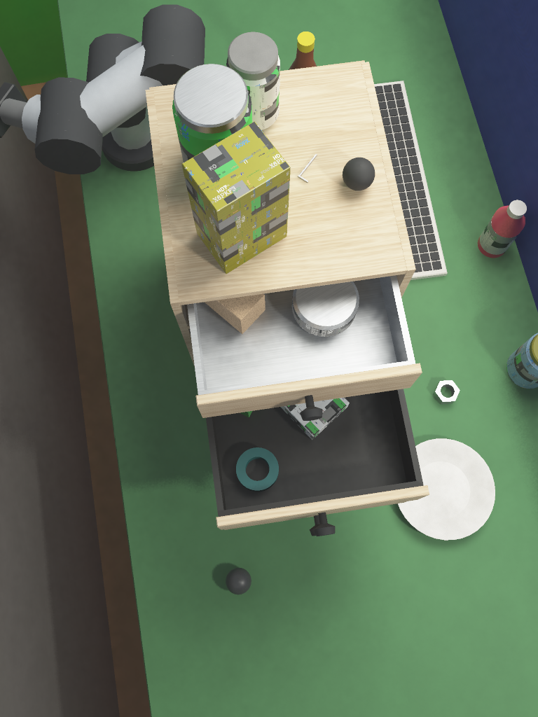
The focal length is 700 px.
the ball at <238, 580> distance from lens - 113 cm
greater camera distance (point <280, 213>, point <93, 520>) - Point <93, 520>
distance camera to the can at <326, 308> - 88 cm
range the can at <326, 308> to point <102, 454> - 125 cm
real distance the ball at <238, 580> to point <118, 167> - 82 cm
